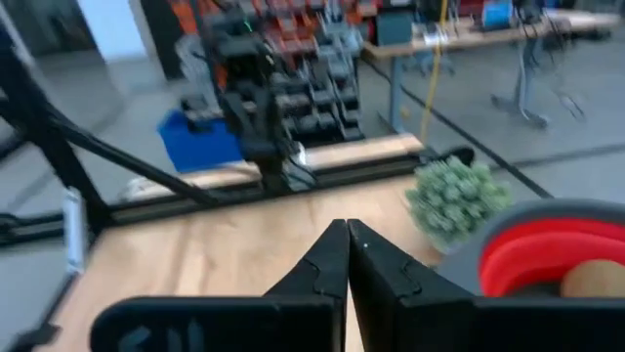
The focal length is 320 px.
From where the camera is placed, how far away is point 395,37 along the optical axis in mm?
2244

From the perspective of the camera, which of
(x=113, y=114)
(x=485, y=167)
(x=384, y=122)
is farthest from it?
(x=113, y=114)

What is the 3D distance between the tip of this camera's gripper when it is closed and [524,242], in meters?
0.25

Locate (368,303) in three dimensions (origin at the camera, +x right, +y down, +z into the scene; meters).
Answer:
(0.013, 0.029, 0.076)

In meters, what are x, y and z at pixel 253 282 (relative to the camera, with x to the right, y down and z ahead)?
(-0.103, 0.166, 0.520)

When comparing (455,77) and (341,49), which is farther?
(455,77)

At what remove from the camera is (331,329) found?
35 millimetres

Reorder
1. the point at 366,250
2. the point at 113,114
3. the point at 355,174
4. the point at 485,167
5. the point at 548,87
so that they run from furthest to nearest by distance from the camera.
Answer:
the point at 113,114 → the point at 548,87 → the point at 355,174 → the point at 485,167 → the point at 366,250

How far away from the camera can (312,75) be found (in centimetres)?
246.4

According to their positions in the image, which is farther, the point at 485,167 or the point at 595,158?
the point at 595,158

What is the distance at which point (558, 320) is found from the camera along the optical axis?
3.4cm

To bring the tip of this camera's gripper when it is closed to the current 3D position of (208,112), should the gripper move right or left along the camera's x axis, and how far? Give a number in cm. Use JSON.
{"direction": "left", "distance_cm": 16.3}

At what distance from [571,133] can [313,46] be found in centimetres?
208.5

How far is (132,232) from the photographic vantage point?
0.66m

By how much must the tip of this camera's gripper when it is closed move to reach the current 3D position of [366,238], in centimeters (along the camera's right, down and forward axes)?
(0.3, -0.3, -2.2)

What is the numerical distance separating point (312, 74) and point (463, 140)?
1.29 meters

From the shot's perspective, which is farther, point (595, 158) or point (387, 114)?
point (387, 114)

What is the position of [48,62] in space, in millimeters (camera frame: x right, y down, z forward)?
(-3833, -1696, 4504)

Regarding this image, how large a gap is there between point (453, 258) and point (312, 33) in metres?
2.33

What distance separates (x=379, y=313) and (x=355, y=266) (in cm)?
1.9

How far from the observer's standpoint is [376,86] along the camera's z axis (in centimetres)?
385.4

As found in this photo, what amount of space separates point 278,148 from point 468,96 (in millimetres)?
3207

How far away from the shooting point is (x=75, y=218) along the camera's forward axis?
595mm

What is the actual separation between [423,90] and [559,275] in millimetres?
3447

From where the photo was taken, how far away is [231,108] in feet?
1.42

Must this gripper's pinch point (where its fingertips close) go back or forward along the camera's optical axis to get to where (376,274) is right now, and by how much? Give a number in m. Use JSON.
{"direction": "back", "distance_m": 0.041}

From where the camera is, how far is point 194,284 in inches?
20.82
